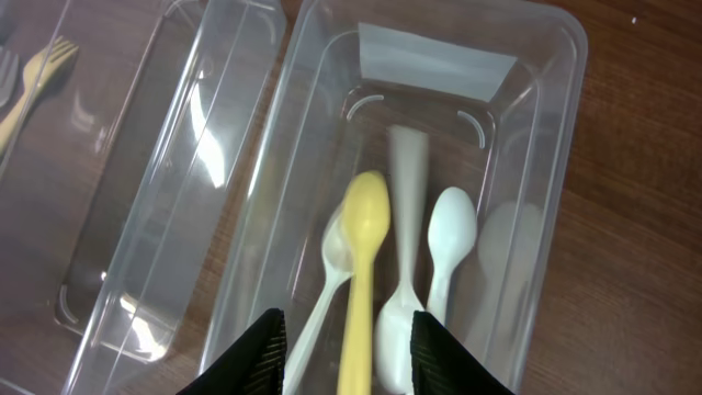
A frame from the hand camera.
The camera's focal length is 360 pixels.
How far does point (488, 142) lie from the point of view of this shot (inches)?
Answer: 9.9
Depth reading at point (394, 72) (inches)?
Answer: 9.5
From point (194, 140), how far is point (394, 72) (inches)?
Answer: 6.3
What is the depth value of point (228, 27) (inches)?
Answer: 11.2
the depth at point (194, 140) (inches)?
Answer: 10.9
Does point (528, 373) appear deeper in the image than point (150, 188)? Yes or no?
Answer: No.
